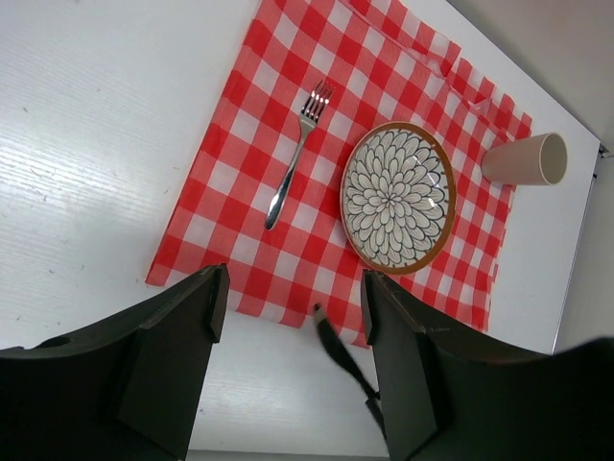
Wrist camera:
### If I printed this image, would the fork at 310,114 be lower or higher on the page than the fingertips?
Higher

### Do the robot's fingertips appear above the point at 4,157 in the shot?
No

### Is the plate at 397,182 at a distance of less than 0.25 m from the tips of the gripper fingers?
No

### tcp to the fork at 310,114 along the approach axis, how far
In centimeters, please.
Around 32.8 cm

